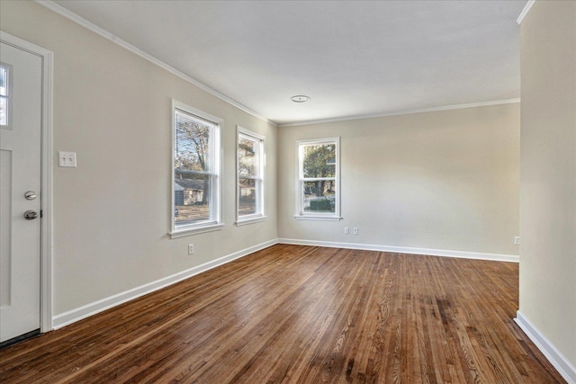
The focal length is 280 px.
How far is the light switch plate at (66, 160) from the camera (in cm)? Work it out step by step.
Endpoints: (58, 159), (76, 159)
Physical size ≈ 15.7 cm
Size in the image = 76 - 58 = 18 px
Depth = focal length · physical size / size in the image = 280 · 15.7 / 18 = 244.2 cm
